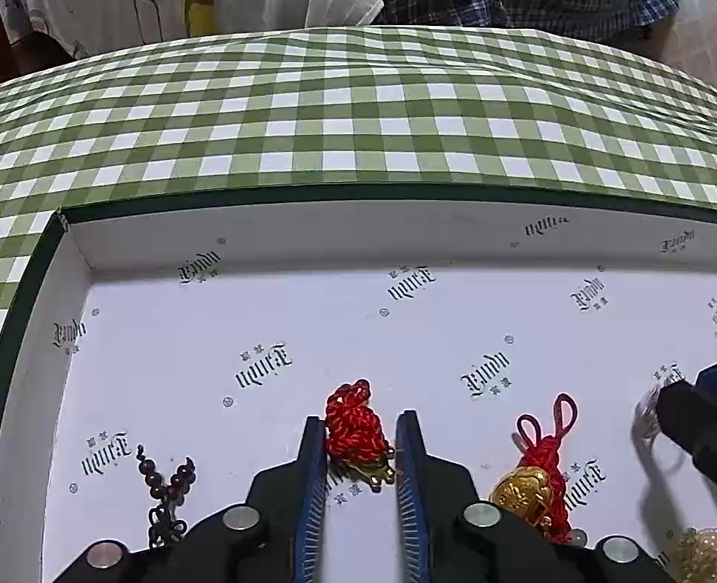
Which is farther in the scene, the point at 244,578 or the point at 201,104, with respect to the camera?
the point at 201,104

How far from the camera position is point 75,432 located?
0.121 m

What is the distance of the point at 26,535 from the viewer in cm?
9.3

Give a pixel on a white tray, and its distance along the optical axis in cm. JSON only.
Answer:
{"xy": [283, 238], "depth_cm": 15.3}

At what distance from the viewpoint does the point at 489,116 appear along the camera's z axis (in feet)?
0.733

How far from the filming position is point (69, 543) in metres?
0.101

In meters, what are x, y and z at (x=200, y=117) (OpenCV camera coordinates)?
(-0.086, -0.095, 0.224)

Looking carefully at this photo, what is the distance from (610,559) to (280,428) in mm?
96

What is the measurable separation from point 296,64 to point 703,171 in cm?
27.3

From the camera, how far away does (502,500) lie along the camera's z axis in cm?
11.1

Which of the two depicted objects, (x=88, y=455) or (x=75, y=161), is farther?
(x=75, y=161)

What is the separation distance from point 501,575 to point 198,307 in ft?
0.417

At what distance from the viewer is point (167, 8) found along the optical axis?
1.704ft

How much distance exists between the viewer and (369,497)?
0.117 m

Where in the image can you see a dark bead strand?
(164,487)

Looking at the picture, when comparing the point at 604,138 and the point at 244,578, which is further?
the point at 604,138

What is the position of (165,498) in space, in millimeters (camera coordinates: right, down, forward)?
(-54, 57, 109)

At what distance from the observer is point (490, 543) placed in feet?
0.219

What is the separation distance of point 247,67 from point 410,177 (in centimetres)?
15.1

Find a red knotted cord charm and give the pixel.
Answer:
(352,427)
